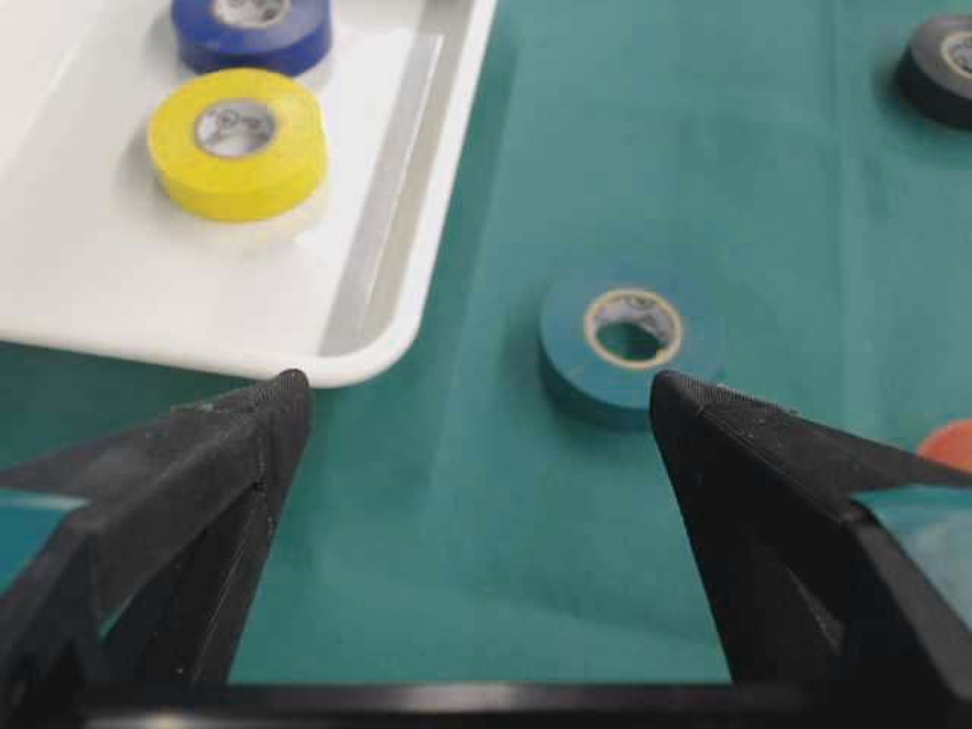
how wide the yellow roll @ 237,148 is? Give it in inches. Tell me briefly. roughly 2.8in
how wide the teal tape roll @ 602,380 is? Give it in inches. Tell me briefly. roughly 2.7in
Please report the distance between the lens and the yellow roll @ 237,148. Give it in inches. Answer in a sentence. The yellow roll @ 237,148 sits about 16.6in away.
